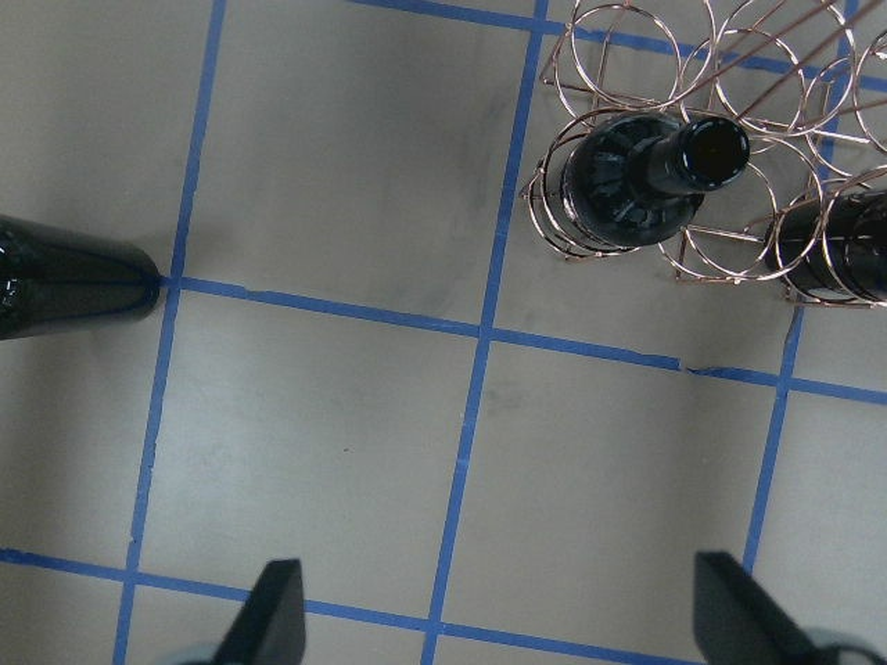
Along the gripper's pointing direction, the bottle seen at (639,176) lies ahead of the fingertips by 6.1 in.
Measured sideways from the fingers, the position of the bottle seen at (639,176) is 3.1 in right.
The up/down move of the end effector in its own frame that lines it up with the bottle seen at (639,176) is 4.7 in up.
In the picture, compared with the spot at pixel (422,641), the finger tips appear higher.
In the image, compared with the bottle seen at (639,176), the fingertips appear lower.
